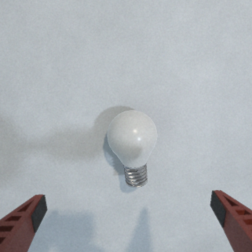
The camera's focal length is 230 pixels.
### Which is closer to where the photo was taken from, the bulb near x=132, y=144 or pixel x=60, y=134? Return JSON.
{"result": "bulb near x=132, y=144"}

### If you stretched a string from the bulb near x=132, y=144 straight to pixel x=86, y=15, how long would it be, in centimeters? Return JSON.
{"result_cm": 12.9}

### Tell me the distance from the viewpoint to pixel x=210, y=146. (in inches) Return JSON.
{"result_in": 10.7}

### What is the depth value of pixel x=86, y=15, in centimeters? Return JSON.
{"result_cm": 22.2}

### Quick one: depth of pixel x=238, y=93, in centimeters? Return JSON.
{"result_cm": 25.3}

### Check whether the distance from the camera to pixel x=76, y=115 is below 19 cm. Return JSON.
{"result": false}

